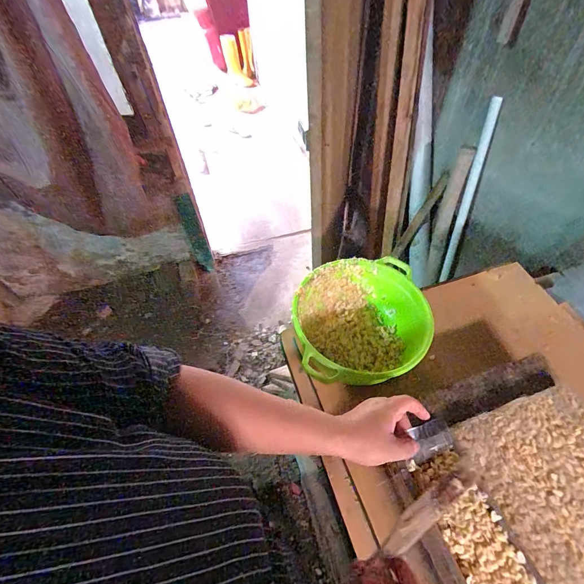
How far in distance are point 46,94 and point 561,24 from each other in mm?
1315

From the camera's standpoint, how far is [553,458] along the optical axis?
0.396 meters

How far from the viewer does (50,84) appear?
0.974 metres

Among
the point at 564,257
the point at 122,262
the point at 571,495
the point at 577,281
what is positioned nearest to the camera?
the point at 571,495

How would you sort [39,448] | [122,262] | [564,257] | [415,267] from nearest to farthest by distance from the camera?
1. [39,448]
2. [564,257]
3. [415,267]
4. [122,262]

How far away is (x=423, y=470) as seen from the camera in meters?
0.385

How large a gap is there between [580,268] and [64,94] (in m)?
1.420

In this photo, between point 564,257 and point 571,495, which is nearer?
point 571,495

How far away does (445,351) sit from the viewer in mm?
562

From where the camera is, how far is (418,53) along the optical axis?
40.56 inches

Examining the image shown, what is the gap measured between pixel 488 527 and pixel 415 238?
42.78 inches

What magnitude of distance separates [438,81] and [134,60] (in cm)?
93.4

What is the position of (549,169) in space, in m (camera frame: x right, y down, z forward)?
(0.628, -0.298, 0.802)

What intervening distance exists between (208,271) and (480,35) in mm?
1461

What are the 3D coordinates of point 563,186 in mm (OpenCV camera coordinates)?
(648, -250, 781)

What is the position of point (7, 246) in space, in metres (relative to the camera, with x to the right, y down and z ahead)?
(-1.148, -0.181, 1.387)

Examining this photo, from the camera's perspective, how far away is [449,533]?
348 millimetres

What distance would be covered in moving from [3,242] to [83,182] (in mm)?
463

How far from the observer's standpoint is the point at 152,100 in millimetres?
1155

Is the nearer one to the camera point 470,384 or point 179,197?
point 470,384

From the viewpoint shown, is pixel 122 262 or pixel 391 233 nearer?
pixel 391 233

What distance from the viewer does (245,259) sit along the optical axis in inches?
77.40

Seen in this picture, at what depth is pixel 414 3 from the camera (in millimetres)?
961
